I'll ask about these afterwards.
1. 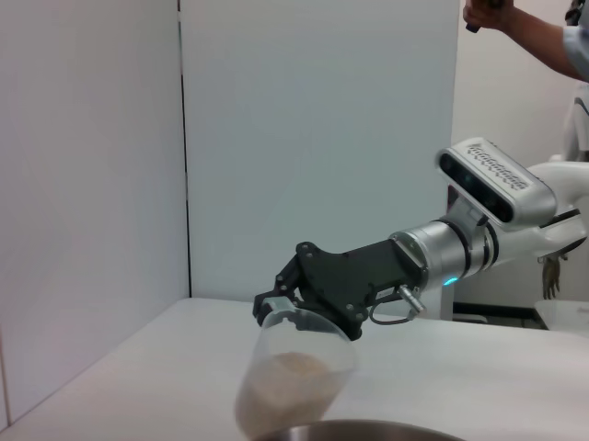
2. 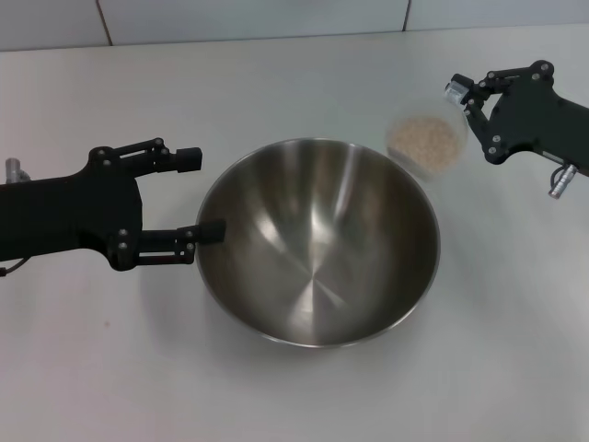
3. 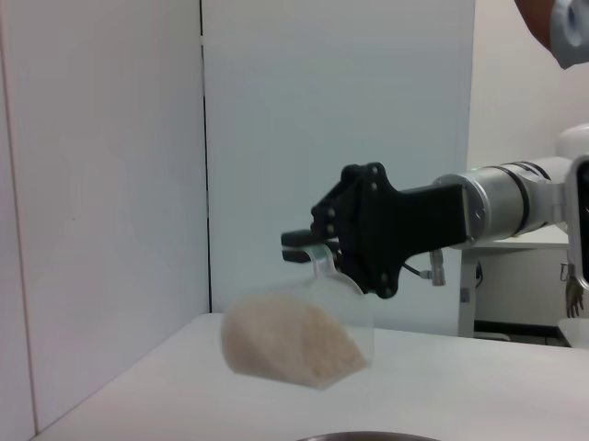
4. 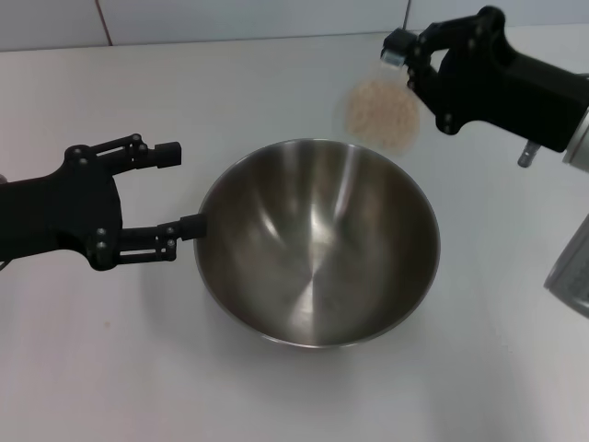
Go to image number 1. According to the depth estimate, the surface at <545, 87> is 2529mm from the camera.
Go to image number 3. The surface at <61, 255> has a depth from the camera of 592mm.
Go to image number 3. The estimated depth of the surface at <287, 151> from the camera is 877mm.
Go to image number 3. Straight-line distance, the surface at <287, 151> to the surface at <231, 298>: 269mm.
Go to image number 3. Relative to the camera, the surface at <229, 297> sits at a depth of 949mm.
